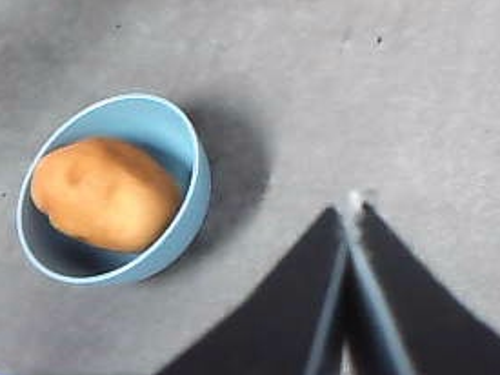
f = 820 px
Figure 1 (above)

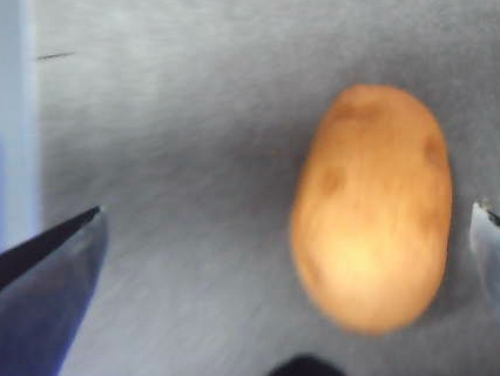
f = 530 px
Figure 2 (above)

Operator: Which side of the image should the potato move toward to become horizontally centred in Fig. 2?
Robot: left
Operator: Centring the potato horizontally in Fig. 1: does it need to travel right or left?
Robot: right
